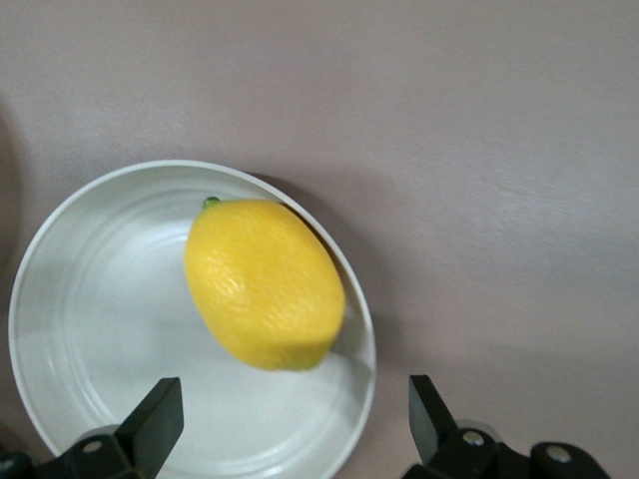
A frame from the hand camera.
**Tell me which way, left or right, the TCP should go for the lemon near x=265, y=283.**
Left

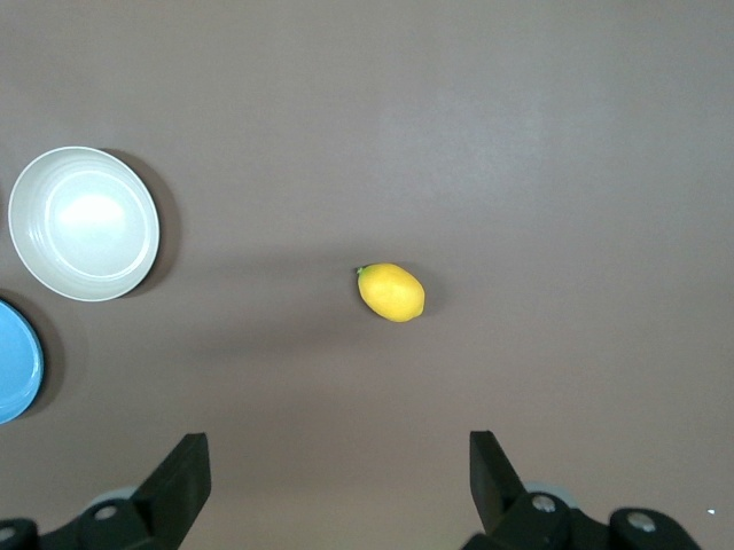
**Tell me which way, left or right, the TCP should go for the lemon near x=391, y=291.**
Right

